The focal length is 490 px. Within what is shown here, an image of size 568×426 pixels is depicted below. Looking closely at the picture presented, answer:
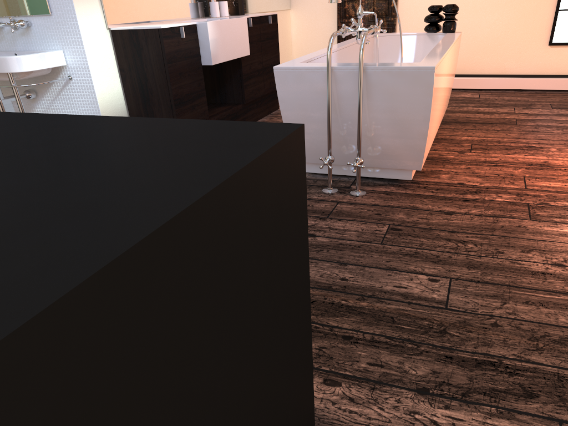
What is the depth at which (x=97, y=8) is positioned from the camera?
116 inches

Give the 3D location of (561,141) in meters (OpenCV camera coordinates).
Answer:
(1.91, -0.63, 3.38)

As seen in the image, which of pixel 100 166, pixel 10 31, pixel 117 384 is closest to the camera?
pixel 117 384

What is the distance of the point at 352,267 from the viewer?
1.95 m

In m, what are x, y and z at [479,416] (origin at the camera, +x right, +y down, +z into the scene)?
(0.50, 0.47, 1.26)

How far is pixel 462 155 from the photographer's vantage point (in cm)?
320

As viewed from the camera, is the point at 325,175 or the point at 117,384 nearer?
the point at 117,384

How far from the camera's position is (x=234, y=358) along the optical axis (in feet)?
2.32

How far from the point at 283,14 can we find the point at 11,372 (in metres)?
5.82

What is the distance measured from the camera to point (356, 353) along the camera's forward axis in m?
1.49

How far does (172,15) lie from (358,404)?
3245 mm

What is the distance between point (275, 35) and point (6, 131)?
395cm

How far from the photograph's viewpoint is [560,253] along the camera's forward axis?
197 centimetres

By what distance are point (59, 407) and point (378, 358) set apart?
1194 millimetres

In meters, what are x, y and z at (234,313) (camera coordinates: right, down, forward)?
(-0.07, 0.11, 0.68)

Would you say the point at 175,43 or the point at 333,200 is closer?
the point at 333,200

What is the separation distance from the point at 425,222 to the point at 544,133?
1.89 m

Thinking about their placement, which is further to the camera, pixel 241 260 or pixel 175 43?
pixel 175 43

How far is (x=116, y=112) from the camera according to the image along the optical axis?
3172mm

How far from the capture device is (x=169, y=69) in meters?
3.03

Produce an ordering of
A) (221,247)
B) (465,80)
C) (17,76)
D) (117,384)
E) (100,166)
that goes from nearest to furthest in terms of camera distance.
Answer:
1. (117,384)
2. (221,247)
3. (100,166)
4. (17,76)
5. (465,80)

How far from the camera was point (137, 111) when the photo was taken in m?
3.23

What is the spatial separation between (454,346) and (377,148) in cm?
141
